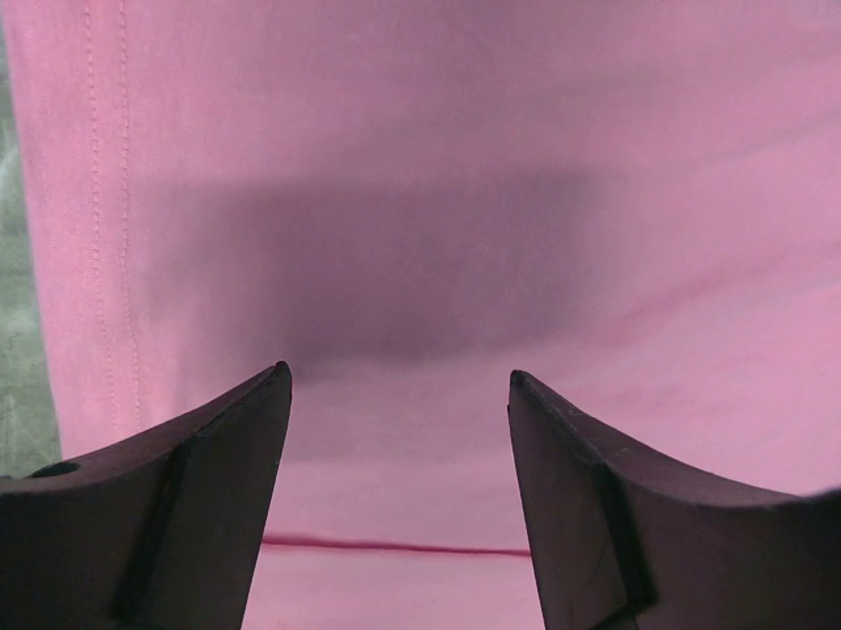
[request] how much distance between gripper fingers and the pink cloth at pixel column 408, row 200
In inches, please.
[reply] 2.0
